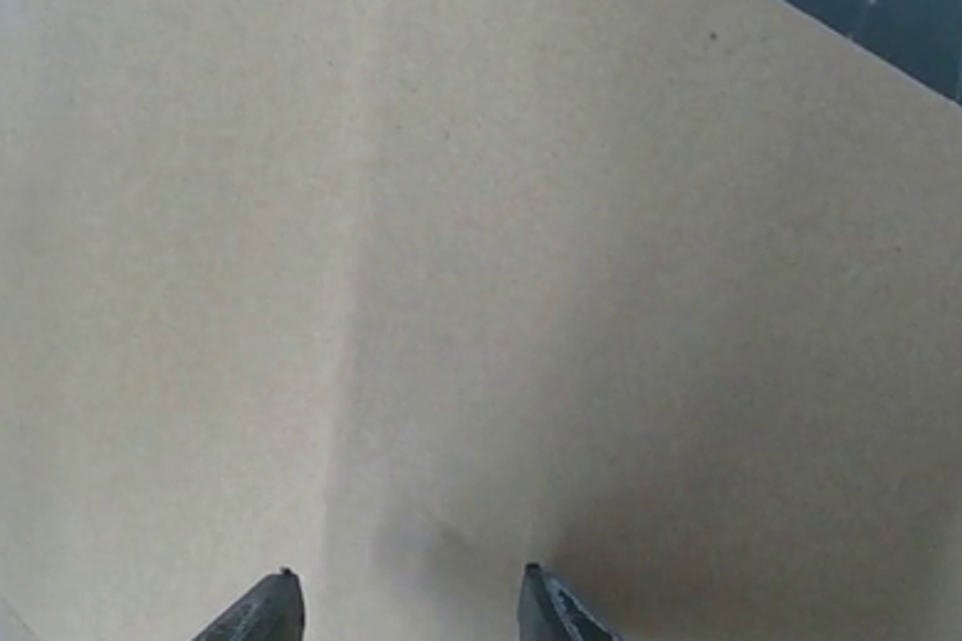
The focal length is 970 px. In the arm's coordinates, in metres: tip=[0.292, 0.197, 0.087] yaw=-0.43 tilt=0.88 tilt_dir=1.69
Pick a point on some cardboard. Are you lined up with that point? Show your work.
Cardboard: at (926, 434)
Where the gripper would land if lowered vertically: (597, 511)
Error right in the picture ≈ 0.067 m
Error up in the picture ≈ 0.025 m
Picture right, in the arm's axes = (cos(yaw), sin(yaw)) = (cos(-0.43), sin(-0.43)) = (0.909, -0.417)
Picture up, in the arm's axes = (-sin(yaw), cos(yaw)) = (0.417, 0.909)
Move = error right · picture right + error up · picture up = 0.067 · (0.909, -0.417) + 0.025 · (0.417, 0.909) = (0.071, -0.005) m
Goal = tip + move = (0.292, 0.197) + (0.071, -0.005) = (0.363, 0.192) m
Length of the move = √(0.071² + (-0.005)²) = 0.071 m
Lined up (within 0.02 m)? 0.071 ≥ 0.02, so no
